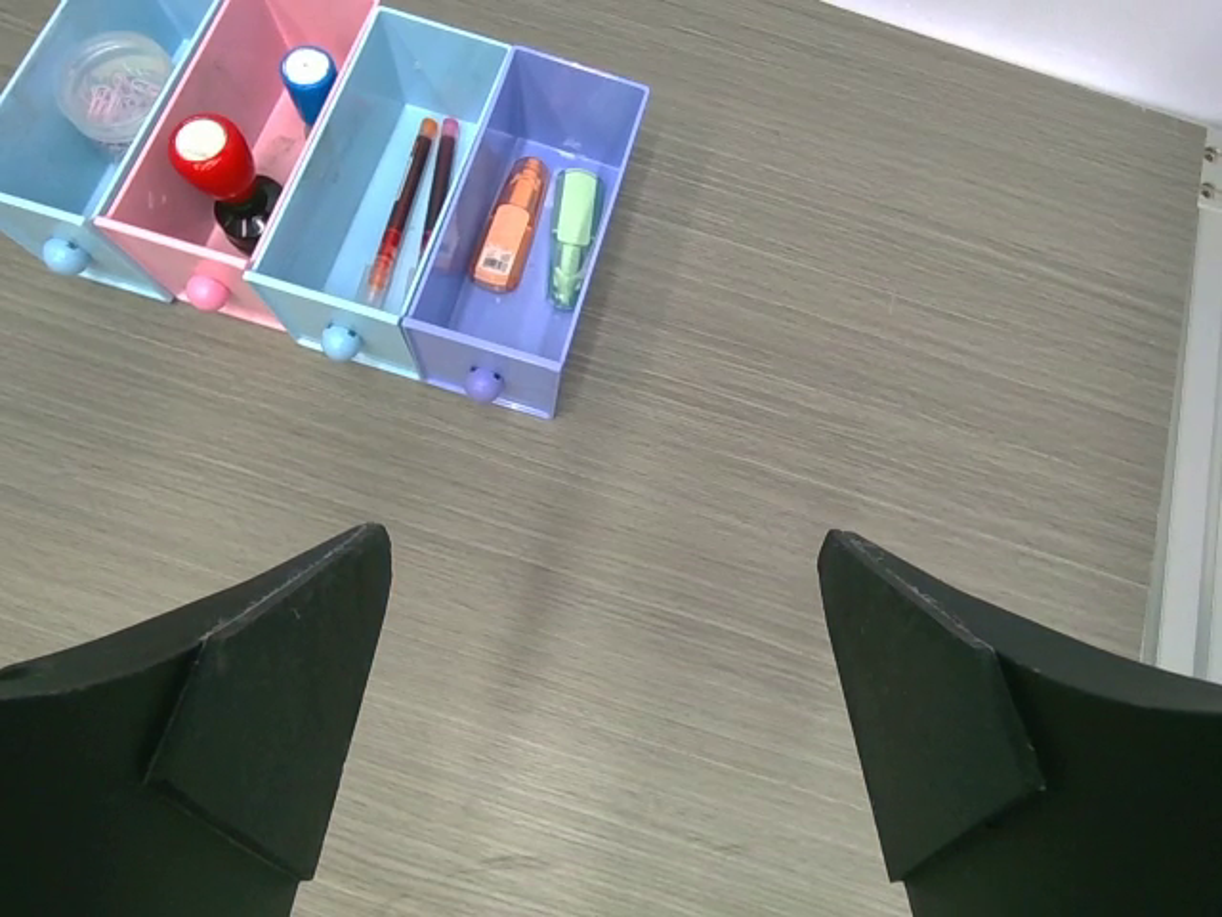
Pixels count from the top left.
1. Width of the orange marker seen at <503, 253> please. Reply in plain English.
The width across the orange marker seen at <503, 253> works out to 25 mm.
2. Give me the longest visible dimension of the purple-blue rectangular plastic bin seen at <485, 344>. Reply in plain English.
Physically, the purple-blue rectangular plastic bin seen at <485, 344> is about 182 mm in length.
3. Please compute the straight-line distance between the orange marker seen at <503, 253> and the purple-blue rectangular plastic bin seen at <485, 344>. Reply in plain English.
The 3D distance between the orange marker seen at <503, 253> and the purple-blue rectangular plastic bin seen at <485, 344> comes to 98 mm.
4. Which is the far one, the orange marker seen at <503, 253> or the purple-blue rectangular plastic bin seen at <485, 344>? Reply in plain English.
Looking at the orange marker seen at <503, 253> and the purple-blue rectangular plastic bin seen at <485, 344>, the one further back is the orange marker.
